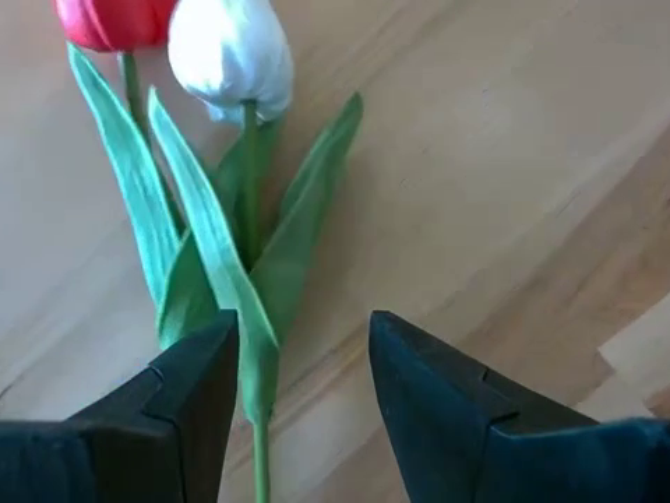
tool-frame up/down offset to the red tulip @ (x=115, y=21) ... 7.2 cm up
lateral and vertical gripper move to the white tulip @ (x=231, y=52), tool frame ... 1.9 cm to the left and 6.4 cm up
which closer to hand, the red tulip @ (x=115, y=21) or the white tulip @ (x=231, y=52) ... white tulip
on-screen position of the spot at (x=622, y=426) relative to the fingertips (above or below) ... below
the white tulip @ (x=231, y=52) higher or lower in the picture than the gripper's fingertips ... higher
